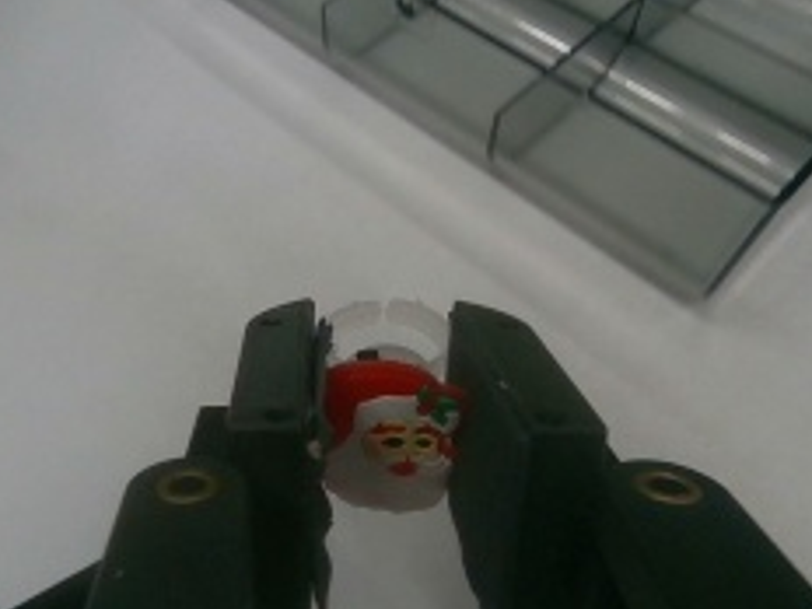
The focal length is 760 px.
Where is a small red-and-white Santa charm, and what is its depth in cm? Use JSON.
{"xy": [393, 407], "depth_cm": 8.6}
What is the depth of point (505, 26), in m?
0.23
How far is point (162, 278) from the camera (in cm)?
19.4
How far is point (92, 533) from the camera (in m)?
0.16
